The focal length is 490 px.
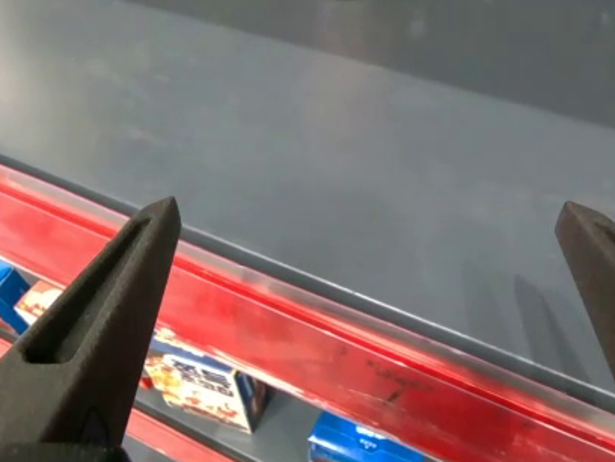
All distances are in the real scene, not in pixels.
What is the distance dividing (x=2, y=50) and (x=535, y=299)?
27.0 cm

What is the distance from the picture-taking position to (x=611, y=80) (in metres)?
0.234

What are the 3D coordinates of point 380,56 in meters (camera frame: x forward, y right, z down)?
(0.250, 0.037, -0.088)

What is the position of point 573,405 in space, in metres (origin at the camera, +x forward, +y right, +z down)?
(0.139, 0.076, 0.050)

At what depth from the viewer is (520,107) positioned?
0.223 m

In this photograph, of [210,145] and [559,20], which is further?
[559,20]

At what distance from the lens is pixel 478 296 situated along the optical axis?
0.161 m

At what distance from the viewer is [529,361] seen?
5.76 inches

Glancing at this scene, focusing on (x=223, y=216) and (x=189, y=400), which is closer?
(x=223, y=216)

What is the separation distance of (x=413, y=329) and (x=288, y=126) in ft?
0.349

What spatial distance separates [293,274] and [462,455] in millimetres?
82

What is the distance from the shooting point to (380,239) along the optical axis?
177 mm

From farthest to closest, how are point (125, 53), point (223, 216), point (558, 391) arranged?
point (125, 53) → point (223, 216) → point (558, 391)

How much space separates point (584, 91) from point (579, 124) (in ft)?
0.088

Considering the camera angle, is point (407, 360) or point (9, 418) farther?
point (407, 360)

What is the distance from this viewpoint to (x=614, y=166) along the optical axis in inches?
7.78

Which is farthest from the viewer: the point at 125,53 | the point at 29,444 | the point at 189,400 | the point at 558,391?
the point at 189,400

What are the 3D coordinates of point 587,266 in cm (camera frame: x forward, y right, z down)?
(10.8, 6.2, 0.8)

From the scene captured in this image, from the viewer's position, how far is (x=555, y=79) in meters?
0.236

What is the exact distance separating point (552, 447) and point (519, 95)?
0.510 ft

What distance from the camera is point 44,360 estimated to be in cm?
8.2

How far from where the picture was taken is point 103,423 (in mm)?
83

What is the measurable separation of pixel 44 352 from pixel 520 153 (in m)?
0.186
